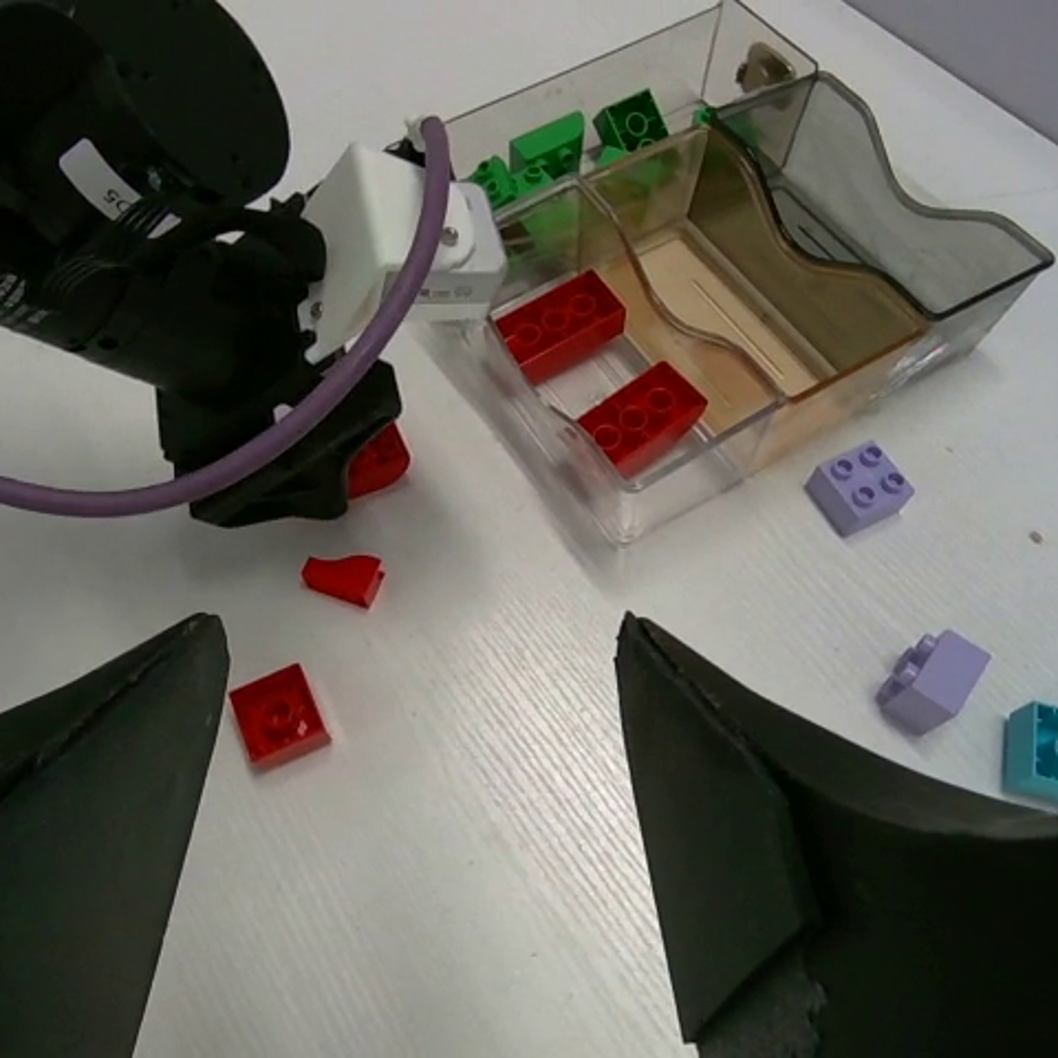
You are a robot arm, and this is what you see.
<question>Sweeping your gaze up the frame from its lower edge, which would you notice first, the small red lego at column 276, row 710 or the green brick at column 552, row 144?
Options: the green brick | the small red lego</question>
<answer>the small red lego</answer>
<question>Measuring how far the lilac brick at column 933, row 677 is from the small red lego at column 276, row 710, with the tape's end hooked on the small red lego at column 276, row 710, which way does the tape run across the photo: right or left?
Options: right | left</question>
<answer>right</answer>
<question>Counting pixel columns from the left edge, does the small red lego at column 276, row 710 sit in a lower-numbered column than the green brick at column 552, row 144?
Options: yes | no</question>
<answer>yes</answer>
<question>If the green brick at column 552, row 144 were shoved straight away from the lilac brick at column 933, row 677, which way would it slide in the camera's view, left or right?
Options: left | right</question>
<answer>left</answer>
